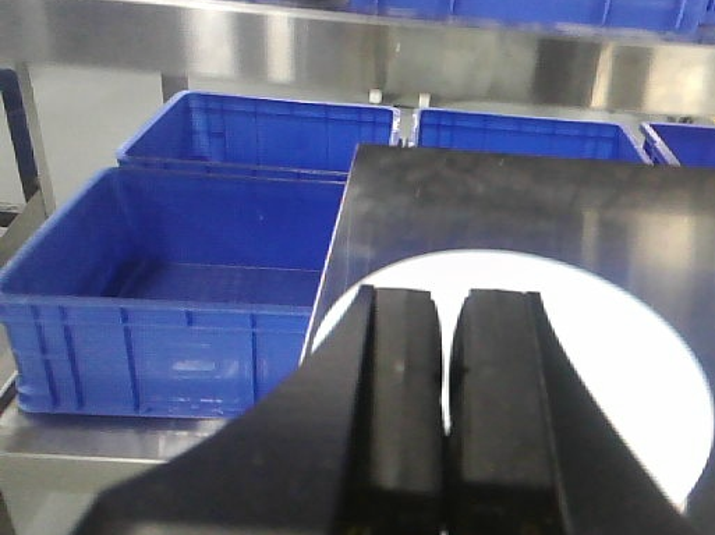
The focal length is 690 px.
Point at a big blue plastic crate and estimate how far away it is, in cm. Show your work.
Position in the image: (450, 130)
Opposite edges: (416, 126), (634, 143)
Size in pixels = √((634 - 416)² + (143 - 126)²) = 219 px
True size ≈ 41.0 cm
Depth = focal length × true size / size in pixels = 690 × 41.0 / 219 = 129.2 cm
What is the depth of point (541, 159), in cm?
58.5
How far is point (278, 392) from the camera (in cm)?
8.3
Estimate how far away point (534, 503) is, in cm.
7.1
